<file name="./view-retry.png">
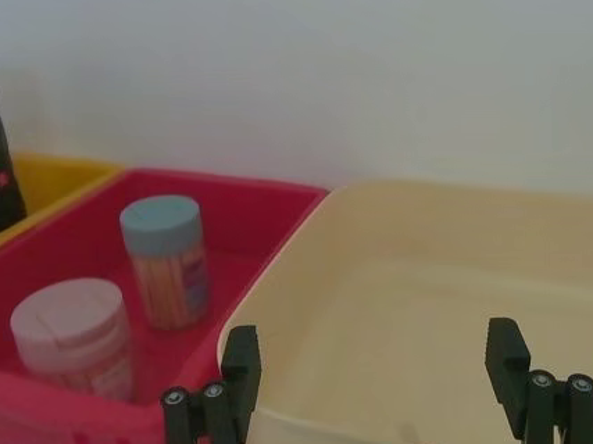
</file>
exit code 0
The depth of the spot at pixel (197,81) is 17 inches.
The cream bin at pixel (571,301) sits 15 inches from the camera.
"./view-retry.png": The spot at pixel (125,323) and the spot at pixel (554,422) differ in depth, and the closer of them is the spot at pixel (554,422).
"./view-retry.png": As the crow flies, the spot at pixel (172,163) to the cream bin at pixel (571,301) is 13 inches.
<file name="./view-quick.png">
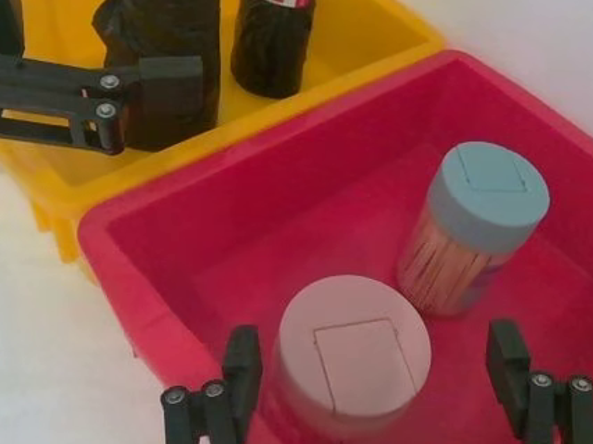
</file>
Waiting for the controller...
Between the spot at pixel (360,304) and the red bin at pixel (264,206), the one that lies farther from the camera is the red bin at pixel (264,206).
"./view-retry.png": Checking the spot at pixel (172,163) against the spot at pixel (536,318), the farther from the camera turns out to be the spot at pixel (172,163).
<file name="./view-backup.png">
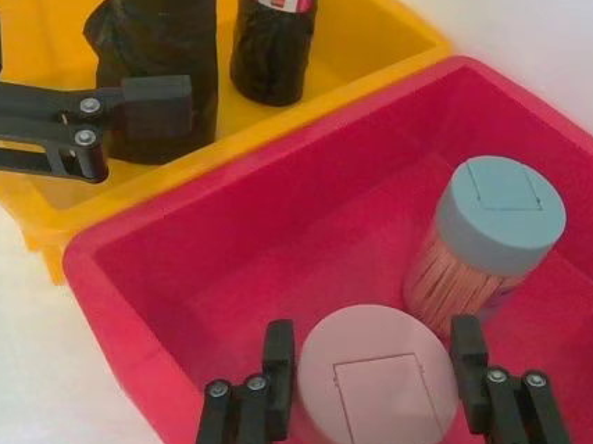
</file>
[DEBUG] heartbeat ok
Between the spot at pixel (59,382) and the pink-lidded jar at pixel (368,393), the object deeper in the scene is the spot at pixel (59,382).
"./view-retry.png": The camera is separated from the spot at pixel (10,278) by 14 inches.
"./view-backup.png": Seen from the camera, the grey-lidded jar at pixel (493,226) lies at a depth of 8 inches.
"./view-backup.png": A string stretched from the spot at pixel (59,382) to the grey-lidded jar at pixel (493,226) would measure 7 inches.
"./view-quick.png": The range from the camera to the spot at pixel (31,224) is 11 inches.
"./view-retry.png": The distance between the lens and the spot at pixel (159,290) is 14 inches.
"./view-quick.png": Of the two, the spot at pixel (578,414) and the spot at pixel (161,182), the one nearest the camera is the spot at pixel (578,414).
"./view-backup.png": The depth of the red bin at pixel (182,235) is 9 inches.
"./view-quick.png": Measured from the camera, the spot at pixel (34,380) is 9 inches away.
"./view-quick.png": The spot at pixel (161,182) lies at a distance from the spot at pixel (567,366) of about 8 inches.
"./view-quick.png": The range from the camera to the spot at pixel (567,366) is 10 inches.
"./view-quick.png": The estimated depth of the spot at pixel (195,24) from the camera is 10 inches.
